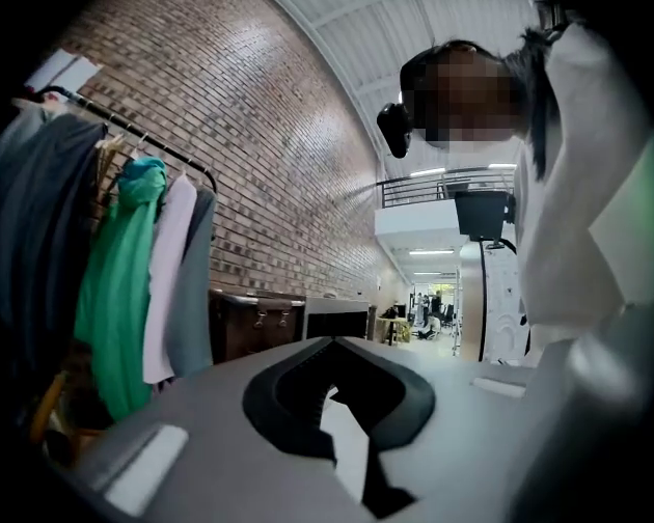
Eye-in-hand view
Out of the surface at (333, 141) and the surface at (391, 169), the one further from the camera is the surface at (391, 169).
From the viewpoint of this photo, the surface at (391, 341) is 3.36 metres away.
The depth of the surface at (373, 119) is 2.98 metres.
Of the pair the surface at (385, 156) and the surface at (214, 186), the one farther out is the surface at (385, 156).
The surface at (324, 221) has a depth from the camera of 1.63 metres.
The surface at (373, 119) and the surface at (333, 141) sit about 2.37 metres from each other.
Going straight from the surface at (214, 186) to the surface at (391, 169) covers 5.72 metres.
